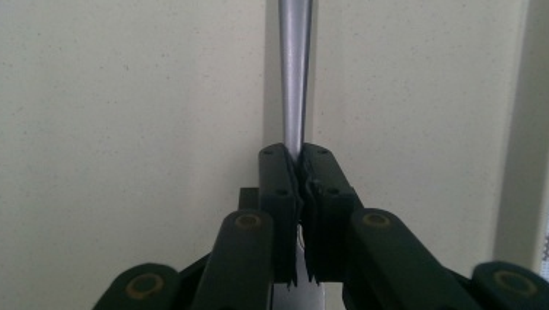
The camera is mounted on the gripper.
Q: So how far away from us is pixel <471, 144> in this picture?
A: 4.7 in
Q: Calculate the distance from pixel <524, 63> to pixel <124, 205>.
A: 6.1 in
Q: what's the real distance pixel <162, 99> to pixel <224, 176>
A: 1.4 in
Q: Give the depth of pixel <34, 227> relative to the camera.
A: 4.6 in
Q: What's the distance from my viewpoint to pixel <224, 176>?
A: 4.6 in
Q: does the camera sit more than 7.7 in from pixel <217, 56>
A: nope
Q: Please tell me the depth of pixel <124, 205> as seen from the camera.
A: 4.6 in
